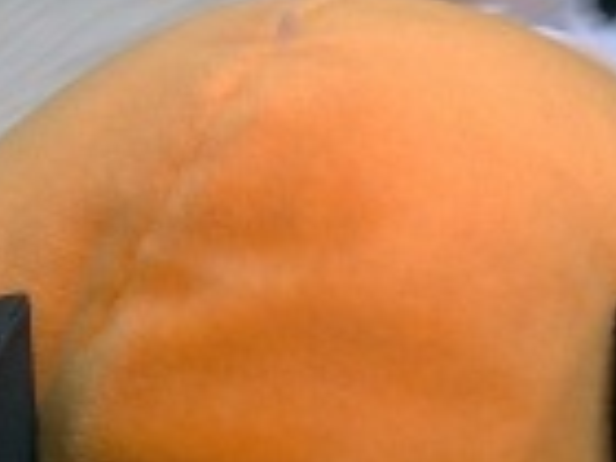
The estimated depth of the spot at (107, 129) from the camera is 9.9 centimetres.
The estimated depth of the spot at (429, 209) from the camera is 9.0 centimetres.
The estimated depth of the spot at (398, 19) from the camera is 10.5 centimetres.
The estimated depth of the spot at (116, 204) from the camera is 9.4 centimetres.
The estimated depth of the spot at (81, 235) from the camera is 9.4 centimetres.
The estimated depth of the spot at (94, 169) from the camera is 9.7 centimetres.
